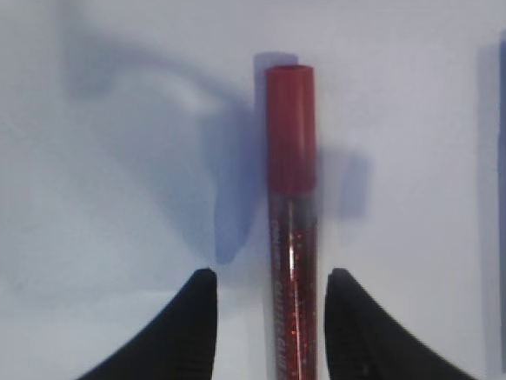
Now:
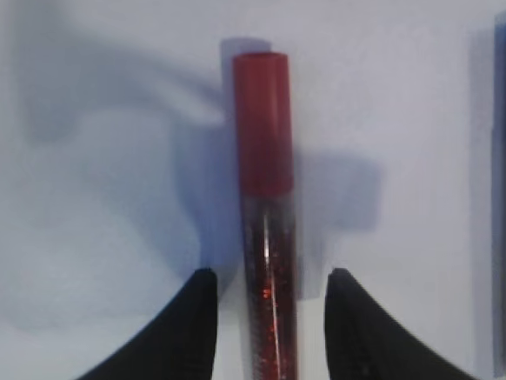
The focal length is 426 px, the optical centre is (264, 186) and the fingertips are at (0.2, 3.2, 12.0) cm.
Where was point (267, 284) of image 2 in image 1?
[291, 272]
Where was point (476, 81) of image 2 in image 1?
[484, 91]
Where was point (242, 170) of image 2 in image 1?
[270, 169]
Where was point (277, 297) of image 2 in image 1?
[299, 286]
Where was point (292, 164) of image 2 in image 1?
[315, 165]
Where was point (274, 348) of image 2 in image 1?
[295, 332]
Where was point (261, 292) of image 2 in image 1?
[285, 280]
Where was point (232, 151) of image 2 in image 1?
[261, 151]
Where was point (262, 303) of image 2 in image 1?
[286, 290]
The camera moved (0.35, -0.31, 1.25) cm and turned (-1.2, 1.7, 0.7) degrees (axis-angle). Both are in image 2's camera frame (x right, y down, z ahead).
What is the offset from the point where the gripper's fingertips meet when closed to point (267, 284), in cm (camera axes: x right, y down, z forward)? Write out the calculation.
Match in image 1: (291, 272)
Lens distortion: small
Corrected for the turn = (291, 272) rotated by (1.2, -1.7, -0.7) degrees = (279, 262)
Parallax in y = 262 − 284 = -22 px
Pixels from centre = 262 − 186 = 76 px
Depth = (focal length × move down − pixels from centre × move ahead) / parallax = (426 × (-0.31) − 76 × 1.25) / (-22) = (-132.06 − 95) / (-22) = -227.06 / (-22) = 10.3 cm
Right of the camera = (x − centre x) × depth / focal length = (267 − 264) × 10.3 / 426 = 0.1 cm
Down from the camera = (y − centre y) × depth / focal length = (284 − 186) × 10.3 / 426 = 2.4 cm
From the fingertips = (right, down, depth) − fingertips = (0.1, 2.4, 10.3) − (0.2, 3.2, 12.0) = (-0.1, -0.8, -1.7) cm
Would the fingertips close on that exact spot? maybe
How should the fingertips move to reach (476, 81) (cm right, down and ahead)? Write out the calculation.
Match in image 1: (484, 91)
Lens distortion: small
Corrected for the turn = (484, 91) rotated by (1.2, -1.7, -0.7) degrees = (468, 80)
Parallax in x = 468 − 476 = -8 px, too small to triangulate
Depth ≈ 11.0 cm
Right of the camera = (x − centre x) × depth / focal length = (476 − 264) × 11.0 / 426 = 5.5 cm
Down from the camera = (y − centre y) × depth / focal length = (81 − 186) × 11.0 / 426 = -2.7 cm
From the fingertips = (right, down, depth) − fingertips = (5.5, -2.7, 11.0) − (0.2, 3.2, 12.0) = (5.3, -5.9, -1.0) cm
Would the fingertips close on that exact spot? no
